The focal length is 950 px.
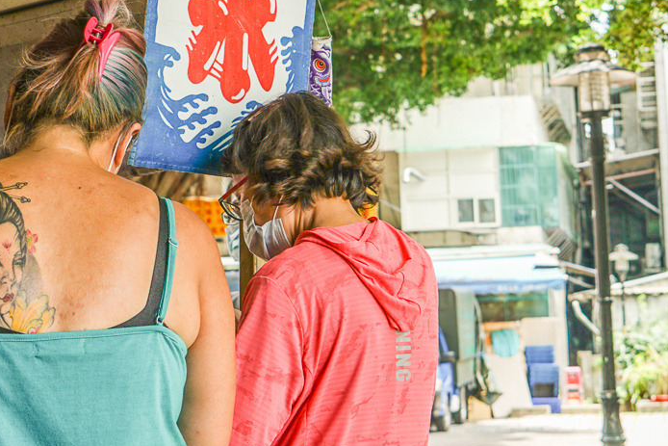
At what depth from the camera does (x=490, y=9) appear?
38.2ft

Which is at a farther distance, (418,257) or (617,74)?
(617,74)

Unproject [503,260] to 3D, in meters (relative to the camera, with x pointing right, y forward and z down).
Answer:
(3.75, 21.43, 0.84)

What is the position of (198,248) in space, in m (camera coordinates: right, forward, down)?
(-0.23, 1.60, 0.04)

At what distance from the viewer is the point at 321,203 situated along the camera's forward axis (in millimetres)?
1952

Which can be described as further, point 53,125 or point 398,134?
point 398,134

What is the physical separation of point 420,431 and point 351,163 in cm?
56

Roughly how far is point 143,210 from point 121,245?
0.08 m

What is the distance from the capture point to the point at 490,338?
20.0 metres

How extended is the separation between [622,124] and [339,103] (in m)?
16.8

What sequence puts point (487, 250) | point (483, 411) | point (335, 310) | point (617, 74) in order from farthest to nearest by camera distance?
point (487, 250) → point (483, 411) → point (617, 74) → point (335, 310)

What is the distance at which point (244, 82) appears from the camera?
8.79 ft

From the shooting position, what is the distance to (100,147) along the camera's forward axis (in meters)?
1.67

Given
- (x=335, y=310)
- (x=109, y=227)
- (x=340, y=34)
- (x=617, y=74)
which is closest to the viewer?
(x=109, y=227)

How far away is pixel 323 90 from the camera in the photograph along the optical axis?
3178mm

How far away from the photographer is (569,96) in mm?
30912

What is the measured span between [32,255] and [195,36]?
1213 millimetres

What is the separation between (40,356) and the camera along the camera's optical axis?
4.56ft

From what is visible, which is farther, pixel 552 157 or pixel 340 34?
pixel 552 157

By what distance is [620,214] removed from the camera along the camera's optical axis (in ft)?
91.9

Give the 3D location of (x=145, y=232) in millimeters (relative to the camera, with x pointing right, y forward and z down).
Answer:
(-306, 1529, 16)

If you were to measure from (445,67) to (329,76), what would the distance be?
9.35 meters

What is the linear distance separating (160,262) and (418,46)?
1118cm
